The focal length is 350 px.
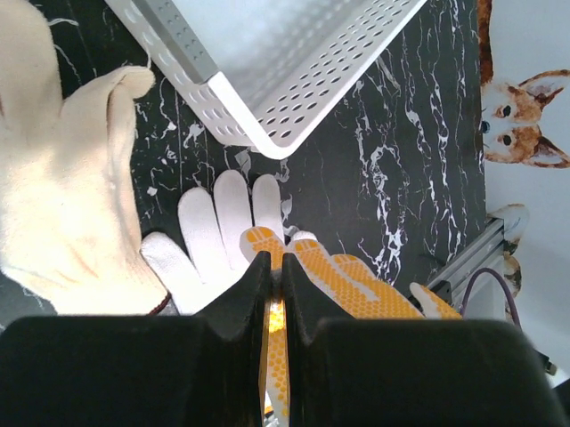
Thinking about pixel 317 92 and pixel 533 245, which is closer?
pixel 317 92

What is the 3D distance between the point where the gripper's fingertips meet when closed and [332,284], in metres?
0.063

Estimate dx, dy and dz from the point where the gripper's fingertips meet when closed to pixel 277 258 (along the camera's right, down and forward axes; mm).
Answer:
(0, 6, 60)

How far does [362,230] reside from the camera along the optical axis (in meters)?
0.397

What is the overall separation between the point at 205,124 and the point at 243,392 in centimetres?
23.2

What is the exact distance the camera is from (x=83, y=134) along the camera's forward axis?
0.193 m

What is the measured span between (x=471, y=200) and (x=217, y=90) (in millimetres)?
495

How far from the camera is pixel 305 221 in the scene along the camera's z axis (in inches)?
13.57

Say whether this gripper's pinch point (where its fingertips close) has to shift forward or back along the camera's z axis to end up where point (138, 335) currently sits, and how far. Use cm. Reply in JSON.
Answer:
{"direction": "back", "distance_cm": 11.7}

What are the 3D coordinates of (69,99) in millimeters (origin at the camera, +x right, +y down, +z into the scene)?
(-120, -68, 198)

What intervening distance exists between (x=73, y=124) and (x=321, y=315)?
0.183m

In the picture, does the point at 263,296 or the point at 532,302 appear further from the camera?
the point at 532,302

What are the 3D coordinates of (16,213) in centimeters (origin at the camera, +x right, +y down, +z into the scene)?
(-14.3, -0.2, 18.9)

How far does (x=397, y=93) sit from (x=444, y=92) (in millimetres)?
103

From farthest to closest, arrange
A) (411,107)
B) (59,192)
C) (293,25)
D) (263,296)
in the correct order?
(411,107) > (293,25) > (59,192) > (263,296)

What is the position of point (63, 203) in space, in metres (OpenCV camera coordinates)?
(-0.123, -0.008, 0.199)

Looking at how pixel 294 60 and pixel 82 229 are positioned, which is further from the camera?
pixel 294 60

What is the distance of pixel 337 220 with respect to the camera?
371mm

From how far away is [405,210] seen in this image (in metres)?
0.443

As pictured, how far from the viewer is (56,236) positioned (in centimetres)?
20.0

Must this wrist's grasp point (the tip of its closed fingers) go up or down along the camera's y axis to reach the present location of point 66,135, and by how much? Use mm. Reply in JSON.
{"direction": "up", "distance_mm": 64}

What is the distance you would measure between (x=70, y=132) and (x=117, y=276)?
0.092 metres

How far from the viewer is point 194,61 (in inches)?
6.84

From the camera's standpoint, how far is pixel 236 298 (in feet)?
0.304

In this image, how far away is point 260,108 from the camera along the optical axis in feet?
0.933

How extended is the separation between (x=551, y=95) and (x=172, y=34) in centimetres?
57.5

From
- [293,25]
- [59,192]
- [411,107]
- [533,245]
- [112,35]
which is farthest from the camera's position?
[533,245]
